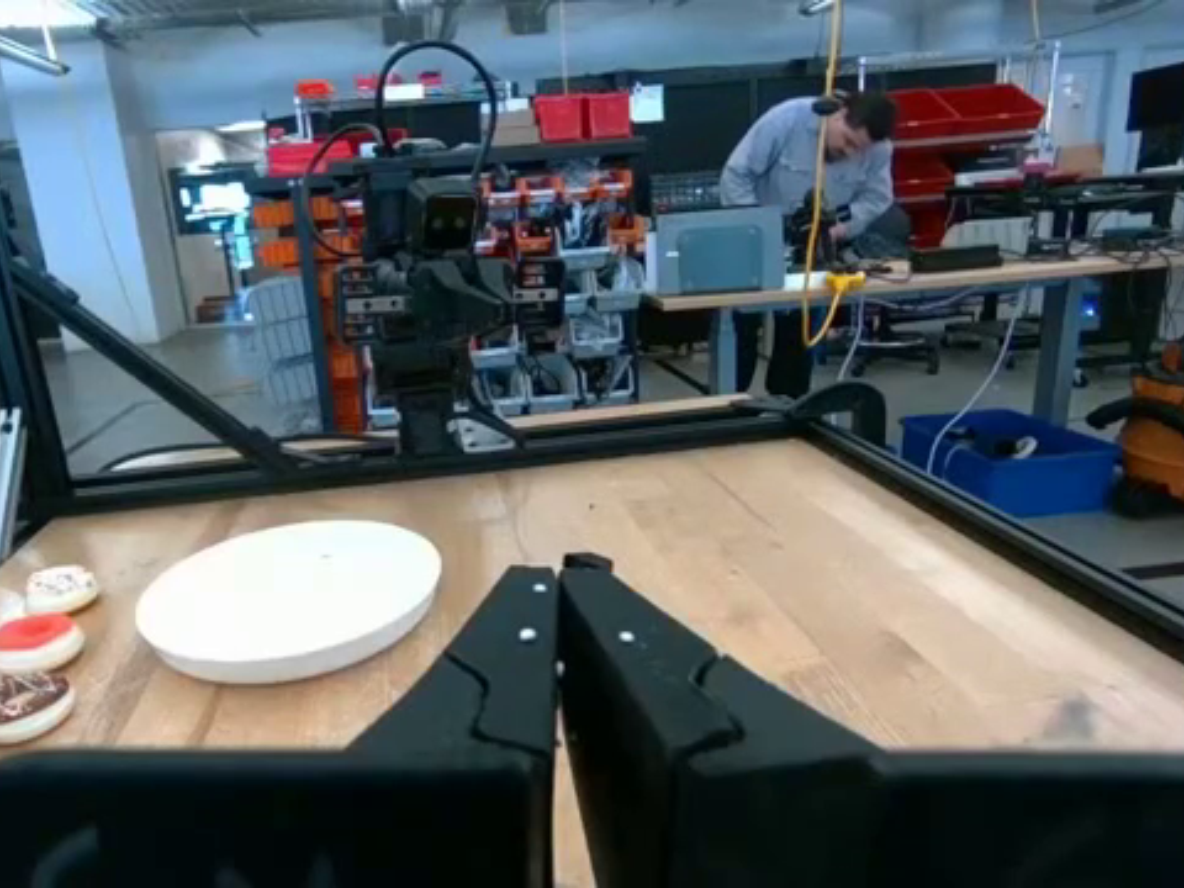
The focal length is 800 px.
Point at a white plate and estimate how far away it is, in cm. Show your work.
Pixel: (292, 600)
Edge pixels: (138, 633), (440, 572)
Size in pixels = sqrt((440 - 138)^2 + (633 - 572)^2) = 308 px
Actual size: about 18.6 cm
Depth = focal length * actual size / size in pixels = 800 * 18.6 / 308 = 48.3 cm
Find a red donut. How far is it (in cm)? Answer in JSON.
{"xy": [23, 632], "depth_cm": 48.6}
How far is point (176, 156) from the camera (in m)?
4.674
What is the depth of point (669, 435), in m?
0.768
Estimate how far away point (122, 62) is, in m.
4.514
